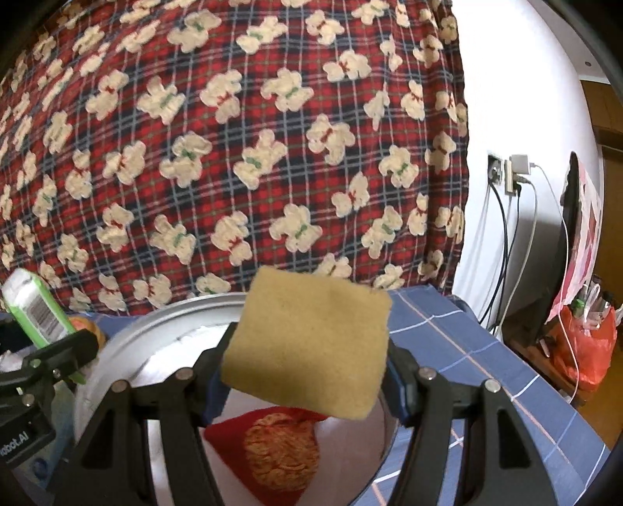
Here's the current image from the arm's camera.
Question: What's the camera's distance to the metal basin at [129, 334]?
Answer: I'd say 20 cm.

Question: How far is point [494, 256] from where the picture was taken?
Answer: Around 50 cm.

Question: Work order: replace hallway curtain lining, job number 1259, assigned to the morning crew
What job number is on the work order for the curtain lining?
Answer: Job number 1259

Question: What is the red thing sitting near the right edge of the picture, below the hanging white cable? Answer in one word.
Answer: Bag

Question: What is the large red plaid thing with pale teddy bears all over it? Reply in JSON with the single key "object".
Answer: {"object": "curtain"}

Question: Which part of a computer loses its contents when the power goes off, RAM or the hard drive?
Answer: RAM

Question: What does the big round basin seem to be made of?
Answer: It seems to be made of metal.

